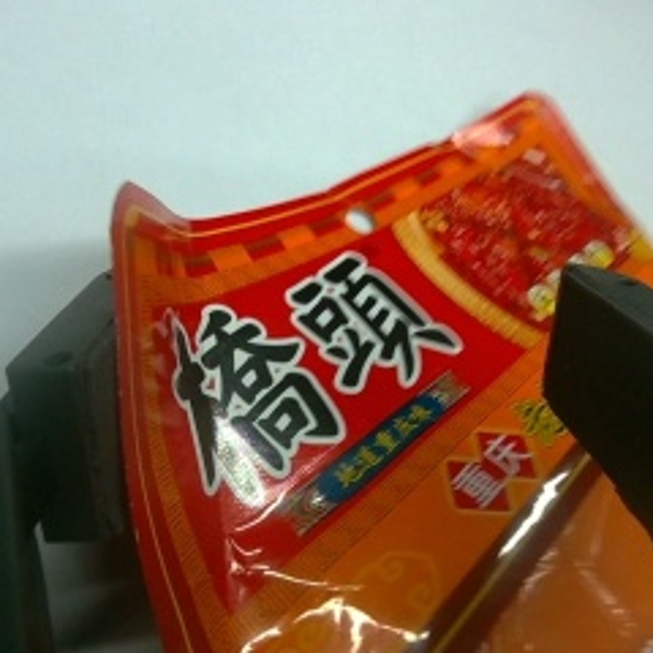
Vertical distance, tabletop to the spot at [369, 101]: 0 cm
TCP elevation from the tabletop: 2 cm
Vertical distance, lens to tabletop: 10 cm
